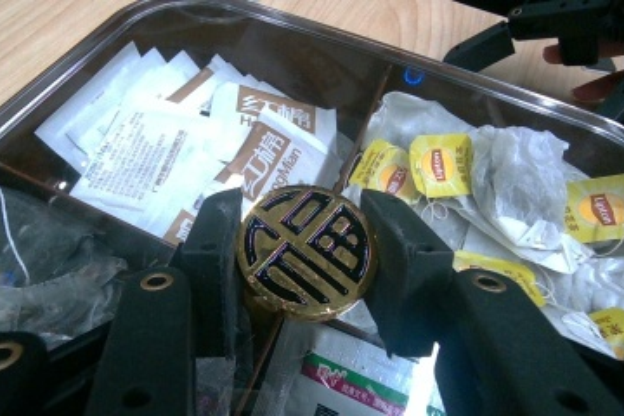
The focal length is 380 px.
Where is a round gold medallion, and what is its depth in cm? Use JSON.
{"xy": [307, 255], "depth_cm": 8.3}
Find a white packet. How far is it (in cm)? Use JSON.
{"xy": [193, 96], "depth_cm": 19.5}
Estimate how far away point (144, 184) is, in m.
0.161
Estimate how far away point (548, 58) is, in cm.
23.6
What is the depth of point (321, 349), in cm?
11.6
